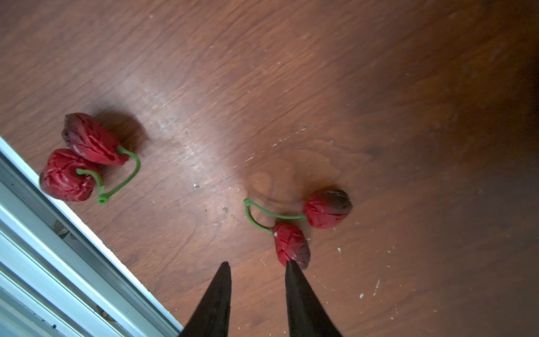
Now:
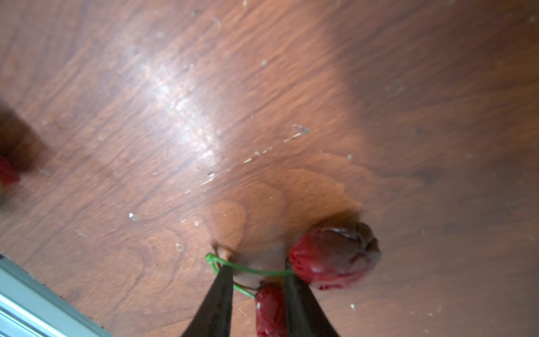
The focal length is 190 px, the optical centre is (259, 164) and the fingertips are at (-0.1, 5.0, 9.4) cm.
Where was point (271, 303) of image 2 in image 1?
[285, 230]
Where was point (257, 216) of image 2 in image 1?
[278, 181]
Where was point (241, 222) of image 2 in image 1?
[268, 186]
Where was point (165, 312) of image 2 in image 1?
[203, 269]
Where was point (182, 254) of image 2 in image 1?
[226, 214]
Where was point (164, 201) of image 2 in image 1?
[219, 173]
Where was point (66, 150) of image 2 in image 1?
[161, 140]
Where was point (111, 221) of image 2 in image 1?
[179, 191]
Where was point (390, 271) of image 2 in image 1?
[360, 219]
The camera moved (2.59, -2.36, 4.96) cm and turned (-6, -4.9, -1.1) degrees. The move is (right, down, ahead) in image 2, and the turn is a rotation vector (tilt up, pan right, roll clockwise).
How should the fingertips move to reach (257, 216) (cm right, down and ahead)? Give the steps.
Match in image 1: (278, 181)
Lens distortion: small
Corrected for the turn = (278, 181) rotated by (6, 4.9, 1.1) degrees = (294, 162)
Parallax in y = 162 - 216 = -54 px
Pixels from centre = 162 - 164 = -2 px
Depth = (focal length * move down - pixels from centre * move ahead) / parallax = (190 * (-2.36) - (-2) * 4.96) / (-54) = (-448.4 - (-9.92)) / (-54) = -438.48 / (-54) = 8.1 cm
Right of the camera = (x - centre x) * depth / focal length = (257 - 259) * 8.1 / 190 = -0.1 cm
Down from the camera = (y - centre y) * depth / focal length = (216 - 164) * 8.1 / 190 = 2.2 cm
Offset = (right, down, depth) - fingertips = (-0.1, 2.2, 8.1) - (-0.1, 5.0, 9.4) = (0.0, -2.8, -1.3) cm
Would the fingertips close on that exact spot? no
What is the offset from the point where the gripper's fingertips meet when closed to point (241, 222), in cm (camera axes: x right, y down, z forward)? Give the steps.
Match in image 1: (268, 186)
Lens distortion: small
Corrected for the turn = (268, 186) rotated by (6, 4.9, 1.1) degrees = (284, 166)
Parallax in y = 166 - 222 = -56 px
Pixels from centre = 166 - 164 = 2 px
Depth = (focal length * move down - pixels from centre * move ahead) / parallax = (190 * (-2.36) - 2 * 4.96) / (-56) = (-448.4 - 9.92) / (-56) = -458.32 / (-56) = 8.2 cm
Right of the camera = (x - centre x) * depth / focal length = (241 - 259) * 8.2 / 190 = -0.8 cm
Down from the camera = (y - centre y) * depth / focal length = (222 - 164) * 8.2 / 190 = 2.5 cm
Offset = (right, down, depth) - fingertips = (-0.8, 2.5, 8.2) - (-0.1, 5.0, 9.4) = (-0.7, -2.5, -1.2) cm
Would the fingertips close on that exact spot? no
